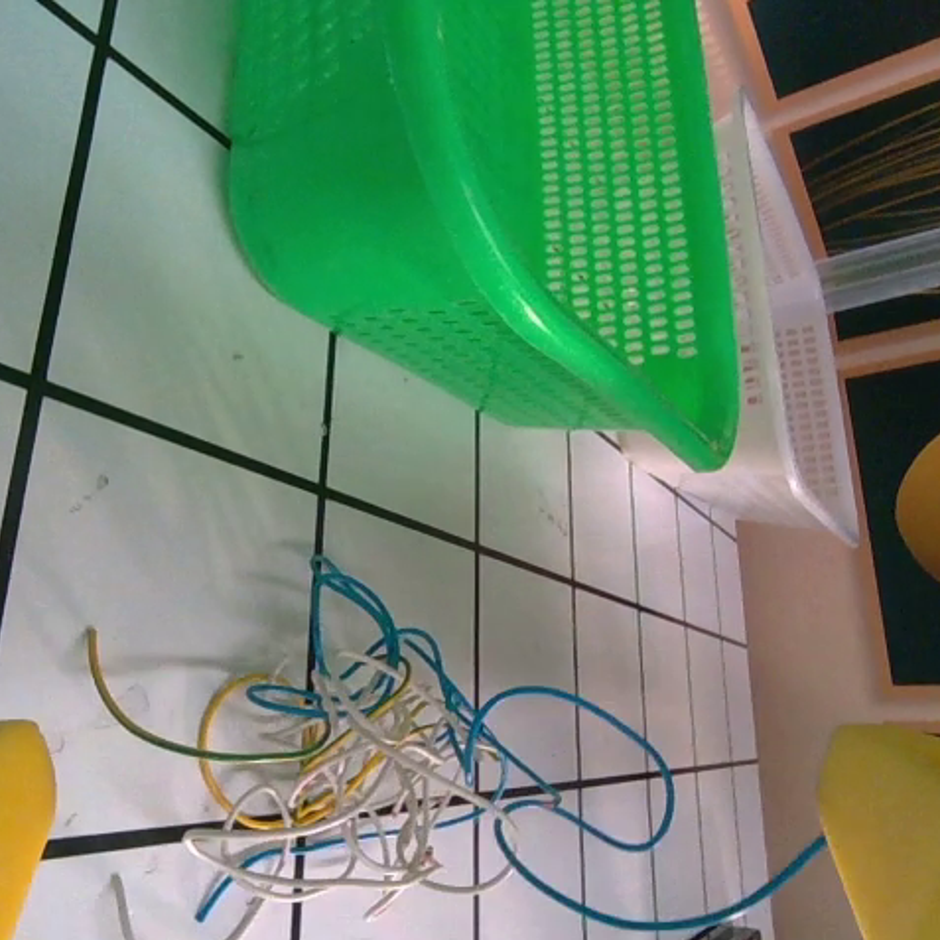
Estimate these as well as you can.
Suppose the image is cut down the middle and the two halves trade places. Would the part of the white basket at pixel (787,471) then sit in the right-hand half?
no
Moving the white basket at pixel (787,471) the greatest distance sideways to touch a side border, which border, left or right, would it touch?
left
